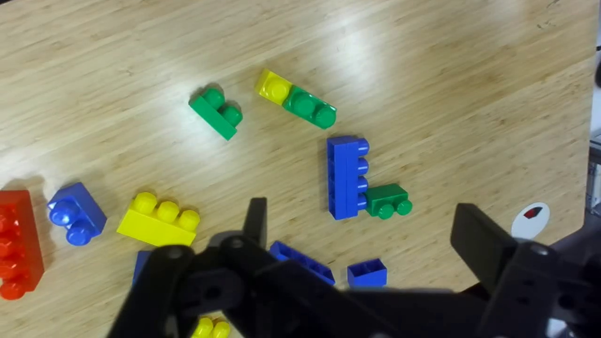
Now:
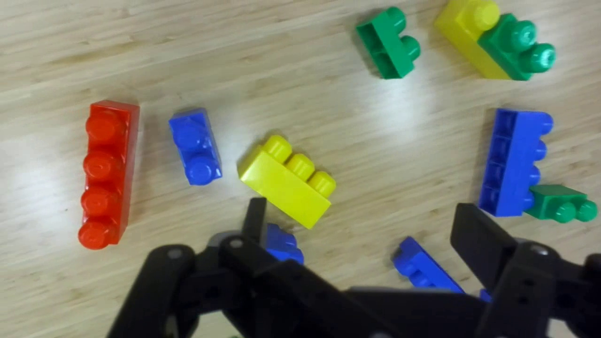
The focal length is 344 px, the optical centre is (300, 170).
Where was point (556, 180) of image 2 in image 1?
[392, 180]
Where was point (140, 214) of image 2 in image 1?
[51, 262]
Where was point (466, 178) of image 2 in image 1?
[313, 192]
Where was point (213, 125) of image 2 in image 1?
[92, 192]
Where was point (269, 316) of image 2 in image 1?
on the gripper
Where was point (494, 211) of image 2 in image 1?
[334, 215]
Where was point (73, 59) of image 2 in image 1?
out of view
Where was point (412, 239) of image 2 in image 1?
[280, 242]
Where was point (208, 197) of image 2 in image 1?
[103, 241]
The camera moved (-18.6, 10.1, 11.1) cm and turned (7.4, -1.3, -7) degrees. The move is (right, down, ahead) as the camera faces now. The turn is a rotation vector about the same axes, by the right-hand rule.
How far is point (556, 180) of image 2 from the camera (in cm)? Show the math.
Same point in image 1: (392, 180)
Lens distortion: small
Corrected for the turn = (392, 180) rotated by (-7.4, 1.3, 7) degrees = (397, 237)
Disparity in x = 397 − 556 = -159 px
Pixels from centre = 397 − 300 = 97 px
Depth = (focal length × move right − pixels from centre × move ahead) / disparity = (344 × (-18.6) − 97 × 11.1) / (-159) = (-6398.4 − 1076.7) / (-159) = -7475.1 / (-159) = 47.0 cm
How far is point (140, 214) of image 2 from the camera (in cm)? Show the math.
Same point in image 1: (51, 262)
Lens distortion: small
Corrected for the turn = (51, 262) rotated by (-7.4, 1.3, 7) degrees = (41, 278)
Disparity in x = 41 − 140 = -99 px
Pixels from centre = 41 − 300 = -259 px
Depth = (focal length × move right − pixels from centre × move ahead) / disparity = (344 × (-18.6) − (-259) × 11.1) / (-99) = (-6398.4 − (-2874.9)) / (-99) = -3523.5 / (-99) = 35.6 cm
